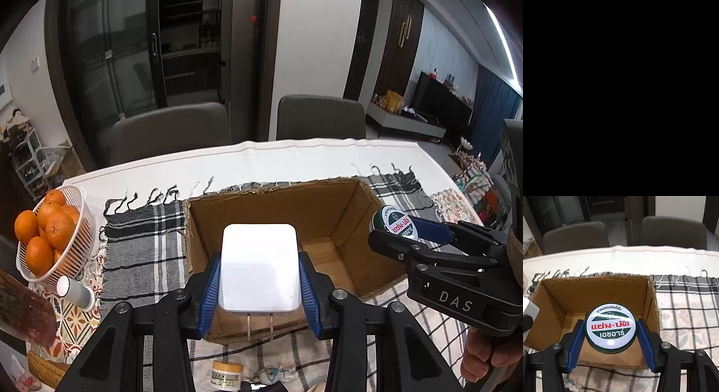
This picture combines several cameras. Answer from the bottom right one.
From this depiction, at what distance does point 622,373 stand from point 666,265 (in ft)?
1.275

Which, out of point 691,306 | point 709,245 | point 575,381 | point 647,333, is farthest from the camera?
point 709,245

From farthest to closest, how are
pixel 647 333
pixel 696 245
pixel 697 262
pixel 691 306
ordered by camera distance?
pixel 696 245 → pixel 697 262 → pixel 691 306 → pixel 647 333

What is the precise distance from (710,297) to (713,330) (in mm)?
116

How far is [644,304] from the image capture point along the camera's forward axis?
276mm

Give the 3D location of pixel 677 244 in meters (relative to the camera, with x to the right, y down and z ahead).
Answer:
(0.284, -0.241, 0.537)

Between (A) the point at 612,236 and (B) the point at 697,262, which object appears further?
(A) the point at 612,236

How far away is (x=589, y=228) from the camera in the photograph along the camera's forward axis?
50.4 cm

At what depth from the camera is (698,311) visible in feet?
1.040

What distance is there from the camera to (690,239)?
0.517 m

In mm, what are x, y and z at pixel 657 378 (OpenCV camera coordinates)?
(89, 195, 229)

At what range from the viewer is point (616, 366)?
0.442ft

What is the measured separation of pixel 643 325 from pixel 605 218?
3106 mm

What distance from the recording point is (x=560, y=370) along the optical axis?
0.060m

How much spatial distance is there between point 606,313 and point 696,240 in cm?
64.2

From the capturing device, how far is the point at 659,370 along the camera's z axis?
0.067m

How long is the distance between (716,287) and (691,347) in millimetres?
252

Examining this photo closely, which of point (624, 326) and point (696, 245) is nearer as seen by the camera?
point (624, 326)

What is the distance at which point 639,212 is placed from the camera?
1251mm

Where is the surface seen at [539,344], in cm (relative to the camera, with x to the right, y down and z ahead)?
(-17.4, 11.3, 21.1)

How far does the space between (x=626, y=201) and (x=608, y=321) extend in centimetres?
153.8

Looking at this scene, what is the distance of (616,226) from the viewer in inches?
87.51
